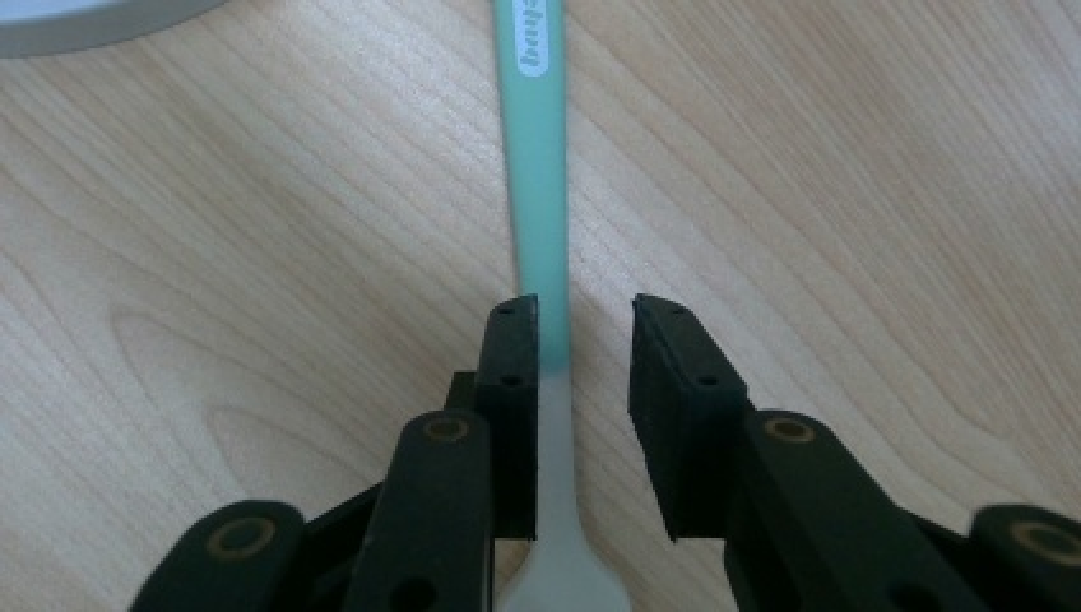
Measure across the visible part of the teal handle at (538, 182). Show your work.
Actual size ≈ 1.2 cm
Opposite edges: (511, 184), (564, 181)
Size in the image = √((564 - 511)² + (184 - 181)²) = 53 px
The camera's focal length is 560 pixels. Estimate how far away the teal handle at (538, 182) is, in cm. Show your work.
Depth = focal length · actual size / size in the image = 560 · 1.2 / 53 = 12.7 cm
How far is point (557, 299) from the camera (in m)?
0.126
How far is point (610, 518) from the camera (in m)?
0.131
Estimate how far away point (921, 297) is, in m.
0.136
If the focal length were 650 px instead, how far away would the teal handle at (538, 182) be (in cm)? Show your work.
Depth = focal length · actual size / size in the image = 650 · 1.2 / 53 = 14.7 cm
